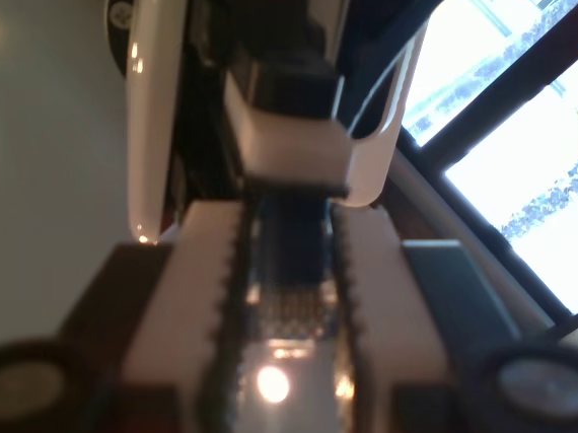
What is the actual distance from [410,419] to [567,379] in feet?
0.06

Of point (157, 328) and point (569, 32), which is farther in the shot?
point (569, 32)

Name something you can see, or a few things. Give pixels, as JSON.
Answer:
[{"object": "bright window", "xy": [545, 129]}]

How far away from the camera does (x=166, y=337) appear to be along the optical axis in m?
0.08

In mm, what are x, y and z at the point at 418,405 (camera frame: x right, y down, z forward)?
(14, 21, 69)

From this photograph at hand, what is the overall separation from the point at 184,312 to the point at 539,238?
2722 millimetres

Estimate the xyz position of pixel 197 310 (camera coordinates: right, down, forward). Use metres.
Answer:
(-0.012, 0.012, 0.082)

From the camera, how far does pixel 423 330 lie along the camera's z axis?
7.9 cm

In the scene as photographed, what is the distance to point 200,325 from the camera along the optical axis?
0.259 ft

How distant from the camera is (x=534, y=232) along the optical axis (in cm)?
260.5

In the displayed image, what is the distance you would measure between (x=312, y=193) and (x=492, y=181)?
2591mm

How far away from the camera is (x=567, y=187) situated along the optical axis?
2.65 metres

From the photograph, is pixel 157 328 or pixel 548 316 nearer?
pixel 157 328

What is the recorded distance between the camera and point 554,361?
0.224ft

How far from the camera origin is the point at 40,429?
6.7cm

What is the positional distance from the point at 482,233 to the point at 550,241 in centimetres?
33.3

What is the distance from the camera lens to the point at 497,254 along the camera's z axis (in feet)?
7.95

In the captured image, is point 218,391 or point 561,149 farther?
point 561,149
